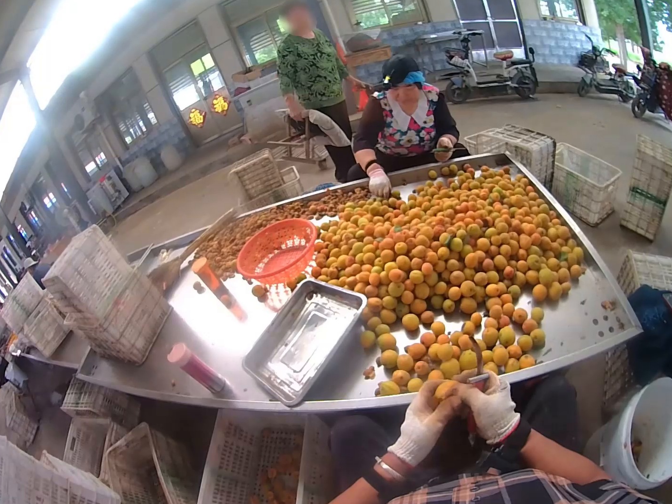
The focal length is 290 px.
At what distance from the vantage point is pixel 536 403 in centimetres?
43.1

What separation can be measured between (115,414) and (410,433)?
153.3 cm

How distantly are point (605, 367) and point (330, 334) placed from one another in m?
0.980

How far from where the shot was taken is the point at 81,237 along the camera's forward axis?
802mm

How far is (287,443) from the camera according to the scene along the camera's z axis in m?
0.909

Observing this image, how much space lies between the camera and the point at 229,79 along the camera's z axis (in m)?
3.430

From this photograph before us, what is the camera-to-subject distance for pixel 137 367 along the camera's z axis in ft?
3.160

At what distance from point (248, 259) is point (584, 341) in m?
1.179

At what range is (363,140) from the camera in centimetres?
124.5

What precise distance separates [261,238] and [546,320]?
1.092 meters

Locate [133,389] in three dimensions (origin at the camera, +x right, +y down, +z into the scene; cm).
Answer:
(-78.0, 51.6, 81.8)

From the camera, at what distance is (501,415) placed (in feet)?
1.005

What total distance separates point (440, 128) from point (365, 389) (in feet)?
3.903

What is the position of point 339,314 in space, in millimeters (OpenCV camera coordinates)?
(9, 173, 798)

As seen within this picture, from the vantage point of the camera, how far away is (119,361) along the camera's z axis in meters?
1.015

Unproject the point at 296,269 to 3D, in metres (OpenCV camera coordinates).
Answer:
(-0.135, 0.060, 0.974)

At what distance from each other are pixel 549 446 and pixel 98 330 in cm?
135.8

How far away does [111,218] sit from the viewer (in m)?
4.234
